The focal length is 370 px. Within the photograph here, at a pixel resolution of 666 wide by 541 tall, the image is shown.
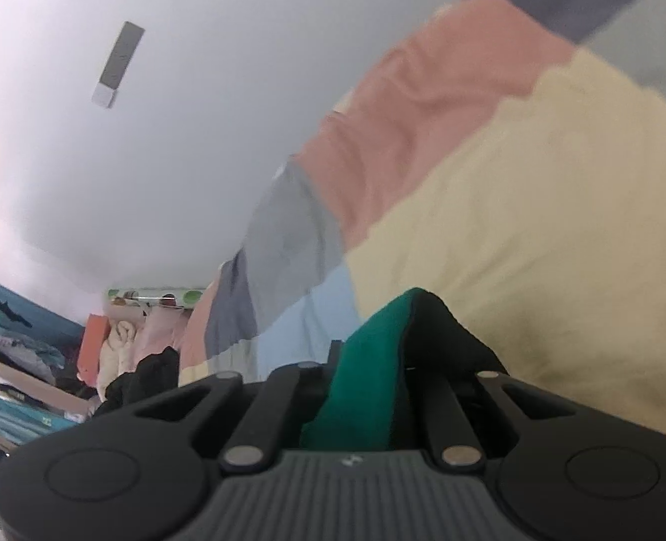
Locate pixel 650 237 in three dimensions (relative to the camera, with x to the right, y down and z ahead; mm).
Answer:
(128, -13, 110)

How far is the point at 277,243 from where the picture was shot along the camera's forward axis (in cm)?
39.4

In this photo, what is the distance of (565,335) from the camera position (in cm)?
13.3

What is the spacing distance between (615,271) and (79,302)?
2.433 meters

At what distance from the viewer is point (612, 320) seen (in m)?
0.116

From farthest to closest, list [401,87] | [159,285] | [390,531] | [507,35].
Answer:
[159,285] → [401,87] → [507,35] → [390,531]

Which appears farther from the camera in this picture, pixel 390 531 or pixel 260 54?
pixel 260 54

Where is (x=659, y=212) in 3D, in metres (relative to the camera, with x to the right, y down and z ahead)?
(0.134, -0.023, 0.108)

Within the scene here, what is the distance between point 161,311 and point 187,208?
0.563 m

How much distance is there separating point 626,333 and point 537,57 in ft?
0.598

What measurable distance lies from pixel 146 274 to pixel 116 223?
1.110 ft

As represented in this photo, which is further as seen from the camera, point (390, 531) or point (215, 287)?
point (215, 287)

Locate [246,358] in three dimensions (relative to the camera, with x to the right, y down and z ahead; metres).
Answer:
(-0.101, 0.103, 0.421)

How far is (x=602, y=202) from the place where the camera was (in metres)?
0.134

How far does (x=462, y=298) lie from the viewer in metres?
0.188

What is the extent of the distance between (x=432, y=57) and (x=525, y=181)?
150 mm

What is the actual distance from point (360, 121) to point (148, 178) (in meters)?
1.414

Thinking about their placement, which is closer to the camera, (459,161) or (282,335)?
(459,161)

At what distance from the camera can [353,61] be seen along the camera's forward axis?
1.193 m

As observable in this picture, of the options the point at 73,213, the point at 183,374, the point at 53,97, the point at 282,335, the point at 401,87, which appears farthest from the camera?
the point at 73,213

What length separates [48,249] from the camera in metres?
1.597

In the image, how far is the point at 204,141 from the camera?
4.450ft

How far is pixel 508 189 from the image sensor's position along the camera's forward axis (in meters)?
0.183
